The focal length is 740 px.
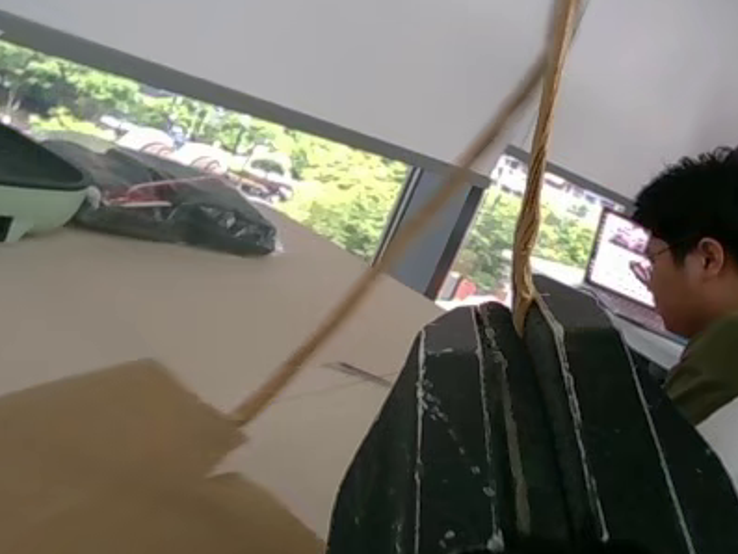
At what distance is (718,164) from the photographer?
90.5 cm

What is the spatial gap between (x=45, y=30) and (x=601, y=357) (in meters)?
0.84

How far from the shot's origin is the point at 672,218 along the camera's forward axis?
2.992 ft

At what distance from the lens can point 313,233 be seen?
0.86 meters

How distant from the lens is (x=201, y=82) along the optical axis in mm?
939

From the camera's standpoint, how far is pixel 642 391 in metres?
0.07

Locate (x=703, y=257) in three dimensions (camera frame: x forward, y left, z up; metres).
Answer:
(0.904, -0.429, 0.025)

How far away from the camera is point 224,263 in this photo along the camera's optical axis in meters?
0.66

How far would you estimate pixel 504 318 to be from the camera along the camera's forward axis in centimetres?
8.4

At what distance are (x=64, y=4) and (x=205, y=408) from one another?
58.4cm

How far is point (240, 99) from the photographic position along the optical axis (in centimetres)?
98.6

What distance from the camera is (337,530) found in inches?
2.45

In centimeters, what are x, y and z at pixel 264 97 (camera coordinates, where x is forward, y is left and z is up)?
(101.5, 13.8, 24.5)

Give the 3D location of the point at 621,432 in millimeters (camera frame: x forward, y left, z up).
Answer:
(62, -22, -13)
